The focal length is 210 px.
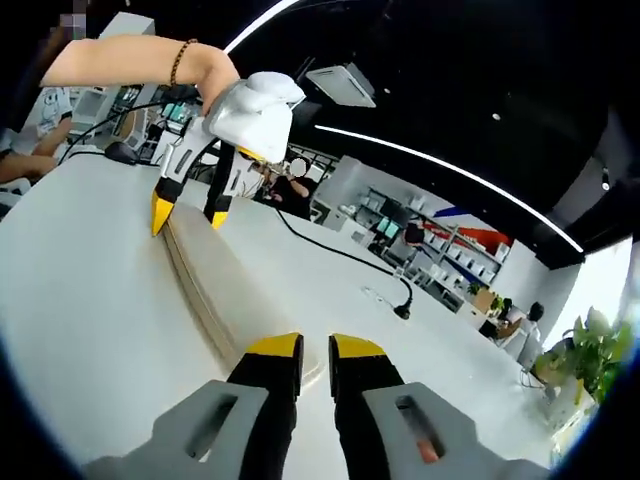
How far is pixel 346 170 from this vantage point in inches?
218.39

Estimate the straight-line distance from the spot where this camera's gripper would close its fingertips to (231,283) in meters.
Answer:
0.085

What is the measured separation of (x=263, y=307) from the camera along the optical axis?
147 mm

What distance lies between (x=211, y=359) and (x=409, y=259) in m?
4.344

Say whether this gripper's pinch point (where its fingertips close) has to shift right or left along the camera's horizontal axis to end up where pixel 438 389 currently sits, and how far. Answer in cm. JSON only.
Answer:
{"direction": "right", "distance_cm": 14.4}

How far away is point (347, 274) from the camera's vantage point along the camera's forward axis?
46.4cm

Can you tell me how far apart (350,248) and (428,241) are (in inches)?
166.89

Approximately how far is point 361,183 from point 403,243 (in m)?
2.065

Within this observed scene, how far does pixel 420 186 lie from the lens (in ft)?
15.210

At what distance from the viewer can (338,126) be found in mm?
4261

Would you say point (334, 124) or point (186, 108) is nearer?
point (186, 108)

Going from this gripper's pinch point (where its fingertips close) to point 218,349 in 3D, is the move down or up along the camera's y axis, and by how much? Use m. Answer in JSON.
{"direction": "down", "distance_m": 0.022}

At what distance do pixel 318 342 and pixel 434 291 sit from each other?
3905 mm

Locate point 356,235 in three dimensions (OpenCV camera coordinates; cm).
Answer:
(69.2, -6.9, 369.6)

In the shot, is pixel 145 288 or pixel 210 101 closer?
pixel 145 288

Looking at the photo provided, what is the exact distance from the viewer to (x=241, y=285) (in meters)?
0.157

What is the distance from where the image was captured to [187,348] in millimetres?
105

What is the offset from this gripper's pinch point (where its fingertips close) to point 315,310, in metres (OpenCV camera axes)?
(-0.014, 0.031, 0.120)

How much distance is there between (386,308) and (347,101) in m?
3.601

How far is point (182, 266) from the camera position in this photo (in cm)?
15.6

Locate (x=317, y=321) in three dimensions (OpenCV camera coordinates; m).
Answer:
(0.000, 0.093, 0.227)

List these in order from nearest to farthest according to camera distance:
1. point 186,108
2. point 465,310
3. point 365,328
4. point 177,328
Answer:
point 177,328, point 365,328, point 465,310, point 186,108

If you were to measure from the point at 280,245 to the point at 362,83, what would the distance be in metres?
3.169

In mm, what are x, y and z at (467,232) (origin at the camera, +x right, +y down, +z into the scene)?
(3348, -154, 3847)

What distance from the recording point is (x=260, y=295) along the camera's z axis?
157mm

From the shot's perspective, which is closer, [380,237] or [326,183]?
[380,237]

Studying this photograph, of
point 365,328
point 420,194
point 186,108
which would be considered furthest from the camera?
point 420,194
